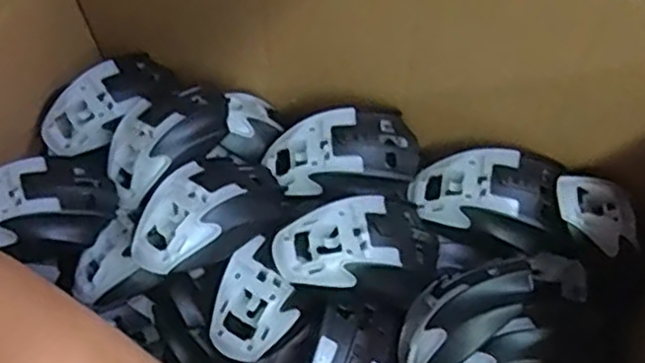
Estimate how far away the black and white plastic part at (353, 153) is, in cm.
51.1
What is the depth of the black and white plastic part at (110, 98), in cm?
56.7
